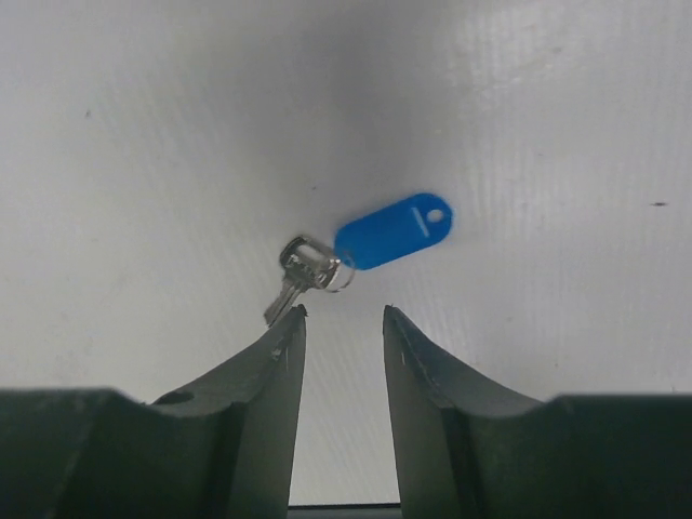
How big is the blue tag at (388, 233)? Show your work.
Real size ~ 4.9 cm
Edge pixels: (337, 254), (451, 209)
Size in pixels = sqrt((451 - 337)**2 + (254 - 209)**2) = 123 px
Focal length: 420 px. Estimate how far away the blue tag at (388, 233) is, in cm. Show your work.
Distance from the camera = focal length * real size / size in pixels = 420 * 4.9 / 123 = 16.7 cm
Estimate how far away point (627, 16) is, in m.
0.123
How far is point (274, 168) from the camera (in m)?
0.160
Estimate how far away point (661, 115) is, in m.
0.135
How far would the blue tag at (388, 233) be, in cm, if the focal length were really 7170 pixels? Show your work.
Distance from the camera = focal length * real size / size in pixels = 7170 * 4.9 / 123 = 285.6 cm
